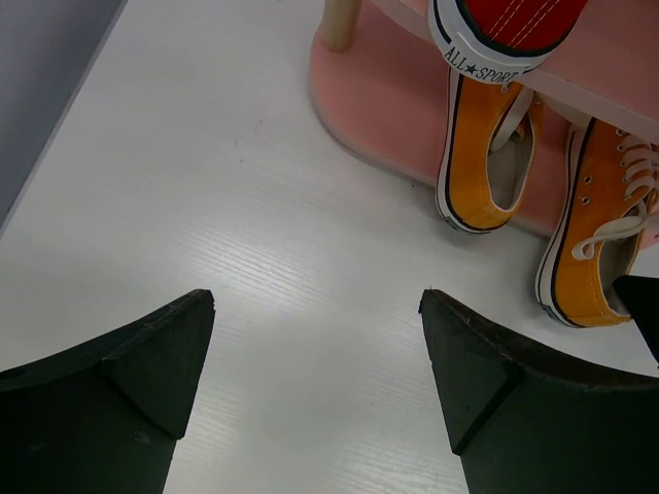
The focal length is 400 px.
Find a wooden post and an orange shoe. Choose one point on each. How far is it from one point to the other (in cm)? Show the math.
Wooden post: at (342, 35), depth ≈ 34.8 cm
Orange shoe: at (495, 120), depth ≈ 30.9 cm
Difference across the image ≈ 14.6 cm
Depth difference = 34.8 - 30.9 = 3.9 cm
Total distance = sqrt(difference across the image^2 + depth difference^2) = sqrt(14.6^2 + 3.9^2) = 15.1 cm
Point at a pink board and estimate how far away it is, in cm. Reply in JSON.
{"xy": [378, 93], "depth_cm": 36.9}
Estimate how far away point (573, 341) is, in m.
0.386
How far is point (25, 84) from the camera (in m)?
0.354
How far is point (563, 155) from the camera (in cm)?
38.2
